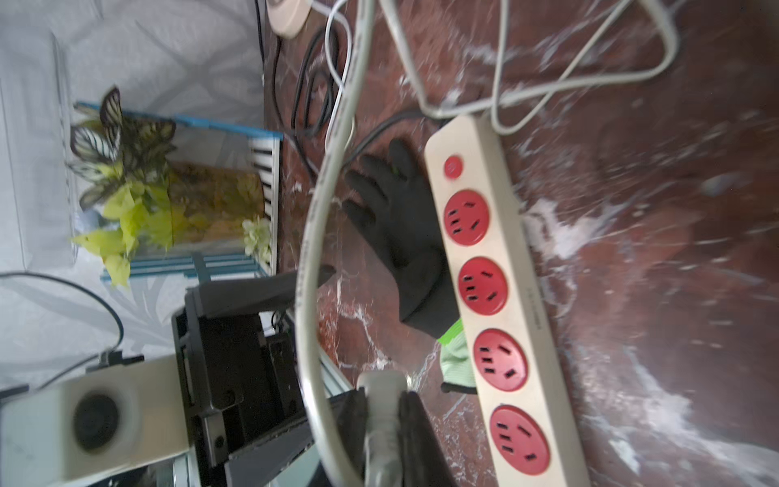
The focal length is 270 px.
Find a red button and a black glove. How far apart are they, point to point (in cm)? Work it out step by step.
Red button: at (452, 166), depth ≈ 19.6 cm
Black glove: at (396, 220), depth ≈ 26.7 cm
Offset in the image plane ≈ 4.7 cm
Depth offset = 26.7 - 19.6 = 7.1 cm
Straight-line distance = sqrt(offset in the image plane^2 + depth offset^2) = sqrt(4.7^2 + 7.1^2) = 8.5 cm
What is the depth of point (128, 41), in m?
0.53
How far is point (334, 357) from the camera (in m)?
0.42
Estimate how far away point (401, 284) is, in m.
0.27
